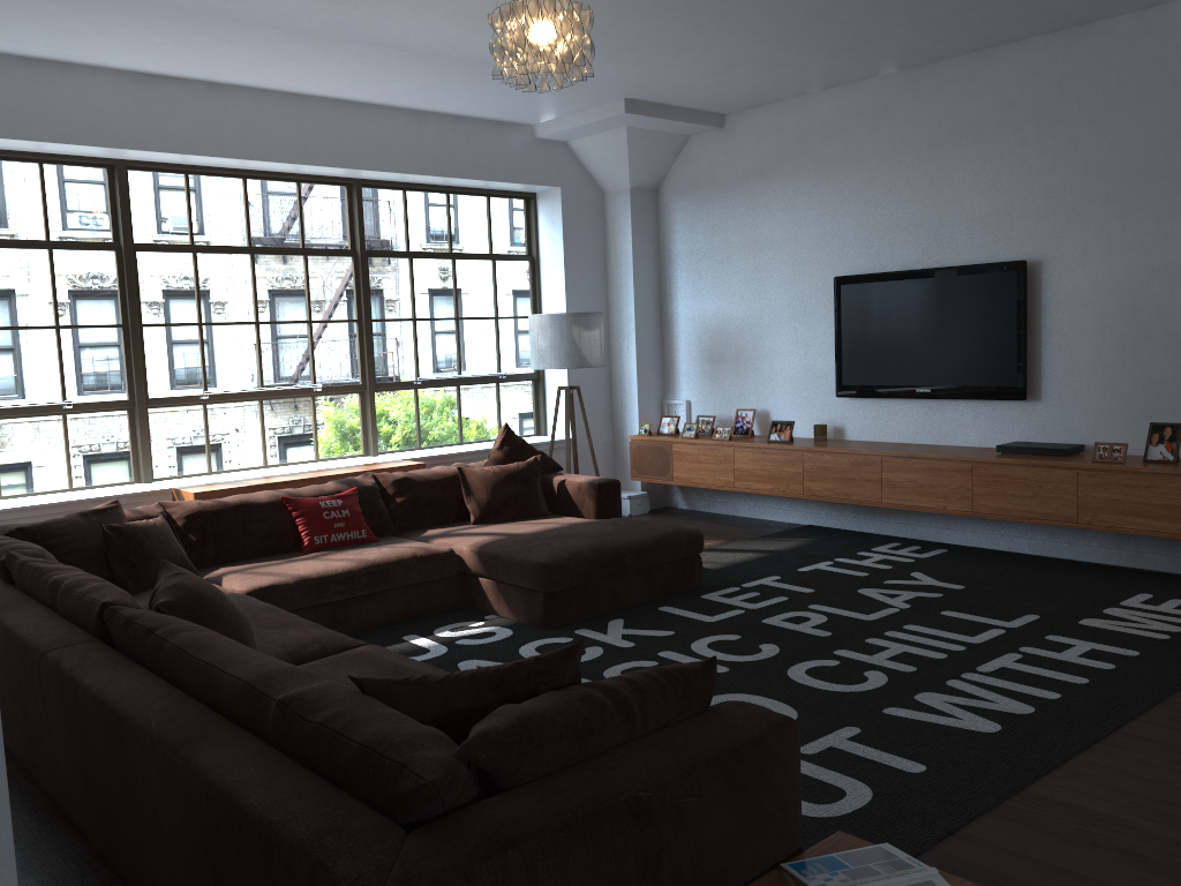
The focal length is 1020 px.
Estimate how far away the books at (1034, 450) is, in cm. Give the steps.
Opposite edges: (995, 446), (1083, 450)
Actual span: about 50.5 cm
Apparent span = sqrt((1083 - 995)^2 + (450 - 446)^2) = 88 px
Depth = focal length * actual span / apparent span = 1020 * 50.5 / 88 = 585.3 cm
